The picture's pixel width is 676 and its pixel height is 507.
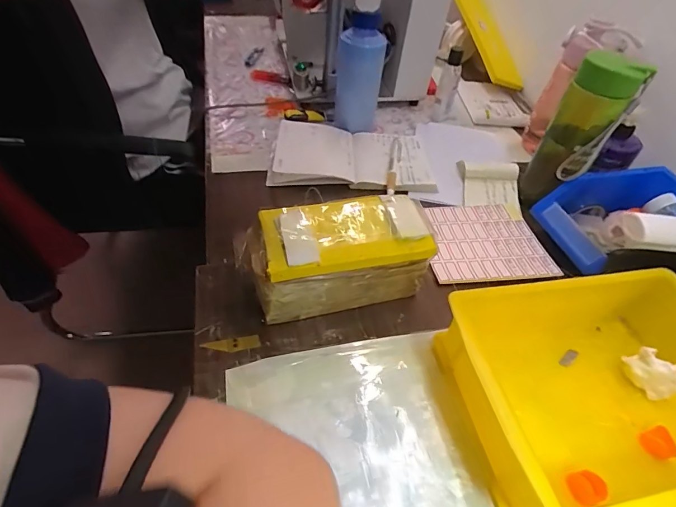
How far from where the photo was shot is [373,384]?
14.06 inches

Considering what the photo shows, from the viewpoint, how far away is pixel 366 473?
30.7 centimetres

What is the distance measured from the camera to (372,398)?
13.70 inches

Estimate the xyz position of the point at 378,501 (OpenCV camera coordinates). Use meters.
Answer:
(0.030, 0.185, 0.295)

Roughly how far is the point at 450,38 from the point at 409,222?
2.212 feet

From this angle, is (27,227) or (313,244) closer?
(313,244)

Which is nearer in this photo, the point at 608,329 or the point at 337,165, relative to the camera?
the point at 608,329

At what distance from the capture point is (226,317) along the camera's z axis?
388mm

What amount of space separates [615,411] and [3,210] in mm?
935

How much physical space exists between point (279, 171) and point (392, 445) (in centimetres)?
38.5

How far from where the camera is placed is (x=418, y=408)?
34.5cm

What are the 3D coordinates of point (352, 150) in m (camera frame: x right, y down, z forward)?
(0.022, -0.156, 0.596)

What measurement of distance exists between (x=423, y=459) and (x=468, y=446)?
0.041 meters

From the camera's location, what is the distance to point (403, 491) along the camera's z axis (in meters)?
0.301

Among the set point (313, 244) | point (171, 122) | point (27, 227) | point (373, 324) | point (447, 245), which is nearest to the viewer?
point (313, 244)

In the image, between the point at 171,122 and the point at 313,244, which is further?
the point at 171,122

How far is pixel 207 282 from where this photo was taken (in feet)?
1.366

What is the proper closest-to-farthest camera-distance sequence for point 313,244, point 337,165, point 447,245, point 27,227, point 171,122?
point 313,244
point 447,245
point 337,165
point 27,227
point 171,122

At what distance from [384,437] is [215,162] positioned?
0.455m

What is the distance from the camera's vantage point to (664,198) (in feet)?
1.593

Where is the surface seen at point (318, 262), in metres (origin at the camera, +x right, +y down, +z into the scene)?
(-0.017, 0.007, 0.333)

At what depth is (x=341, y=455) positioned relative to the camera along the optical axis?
1.030 feet

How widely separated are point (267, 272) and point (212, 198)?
0.896 ft
